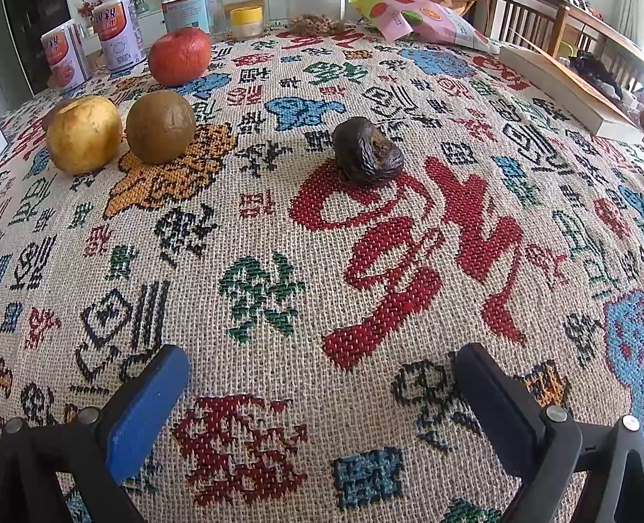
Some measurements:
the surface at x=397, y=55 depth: 0.29 metres.
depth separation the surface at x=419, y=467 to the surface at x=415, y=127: 0.10 metres.
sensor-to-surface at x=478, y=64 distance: 0.30 metres.
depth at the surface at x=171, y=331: 0.11 metres.
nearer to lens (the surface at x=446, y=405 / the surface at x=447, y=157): The surface at x=446, y=405.
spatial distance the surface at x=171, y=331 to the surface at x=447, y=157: 0.18 metres.
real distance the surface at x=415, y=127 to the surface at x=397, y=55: 0.17 metres.
